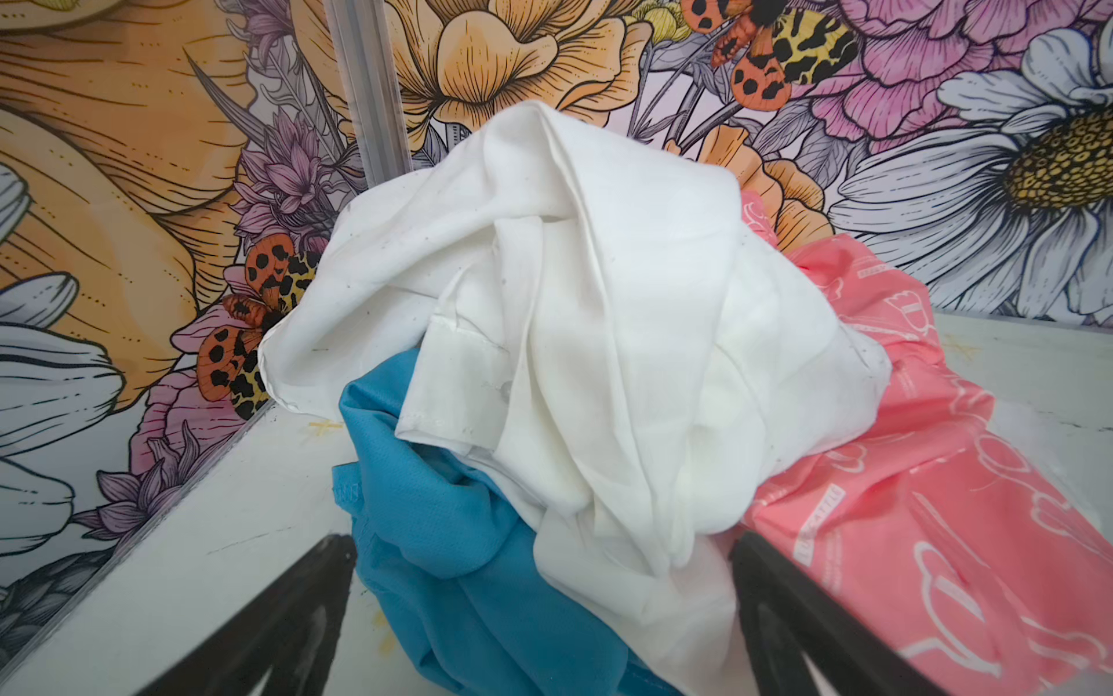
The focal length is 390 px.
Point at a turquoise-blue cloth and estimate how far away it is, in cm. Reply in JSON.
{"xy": [493, 634], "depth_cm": 14.8}
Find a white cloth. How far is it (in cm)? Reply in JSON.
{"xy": [639, 363], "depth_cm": 10.9}
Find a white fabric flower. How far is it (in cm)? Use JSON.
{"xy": [983, 206], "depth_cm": 35.3}
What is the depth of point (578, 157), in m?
0.130
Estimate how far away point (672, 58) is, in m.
0.348
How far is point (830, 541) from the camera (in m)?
0.143
